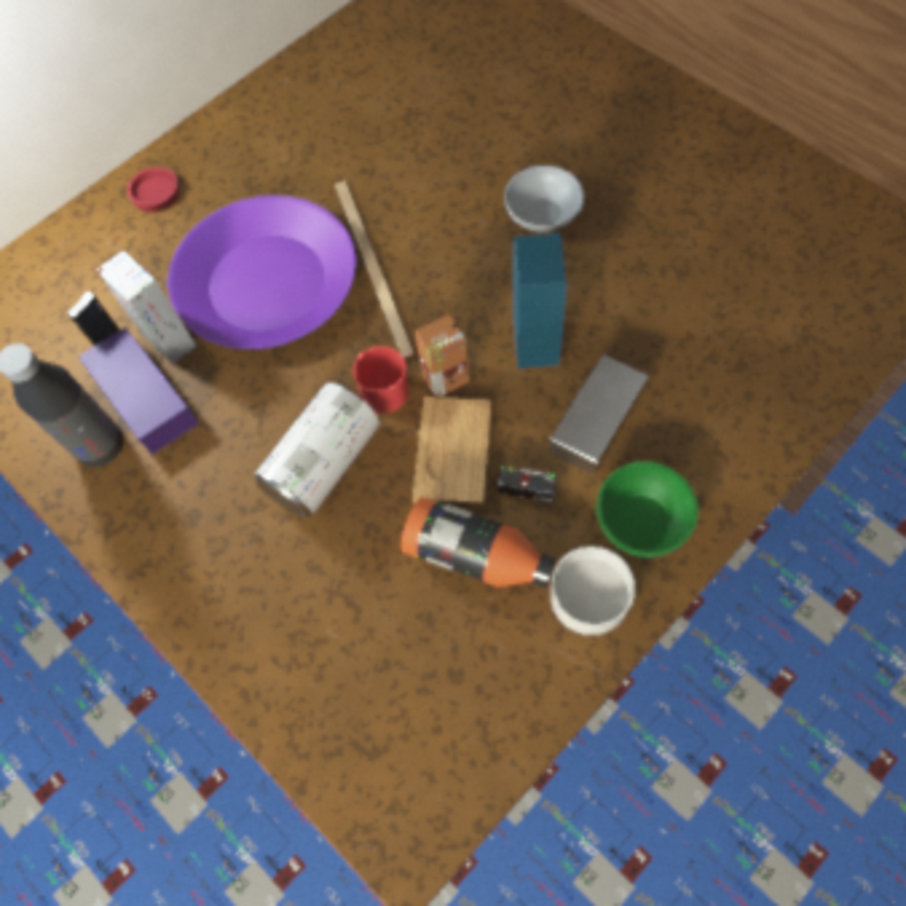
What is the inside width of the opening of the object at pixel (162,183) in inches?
roughly 2.0in
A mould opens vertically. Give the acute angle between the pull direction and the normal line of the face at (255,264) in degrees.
roughly 0 degrees
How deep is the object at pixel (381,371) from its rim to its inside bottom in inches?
roughly 1.6in
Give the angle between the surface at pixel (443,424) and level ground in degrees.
roughly 0 degrees
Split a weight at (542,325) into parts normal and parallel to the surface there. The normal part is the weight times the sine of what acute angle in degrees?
roughly 0 degrees
